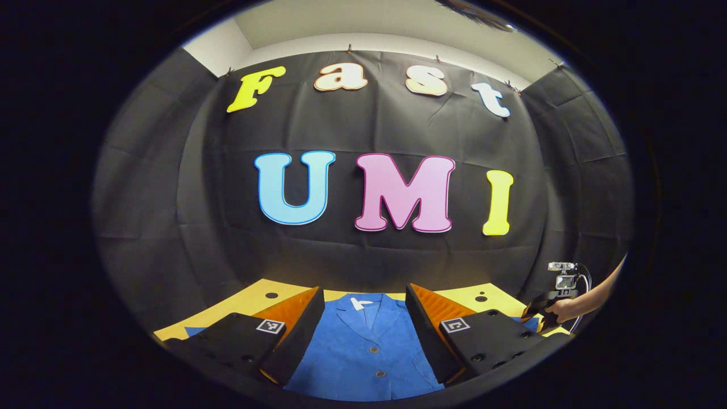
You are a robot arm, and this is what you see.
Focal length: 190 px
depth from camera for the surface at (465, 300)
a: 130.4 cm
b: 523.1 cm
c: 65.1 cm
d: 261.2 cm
c
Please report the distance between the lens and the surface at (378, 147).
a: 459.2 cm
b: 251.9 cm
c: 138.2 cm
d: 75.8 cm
d
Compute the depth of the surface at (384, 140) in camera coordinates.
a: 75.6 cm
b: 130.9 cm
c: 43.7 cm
a
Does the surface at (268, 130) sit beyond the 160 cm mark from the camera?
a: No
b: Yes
a
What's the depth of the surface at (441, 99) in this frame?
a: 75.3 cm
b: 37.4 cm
a
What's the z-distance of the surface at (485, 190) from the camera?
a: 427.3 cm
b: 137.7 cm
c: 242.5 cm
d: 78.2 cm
d
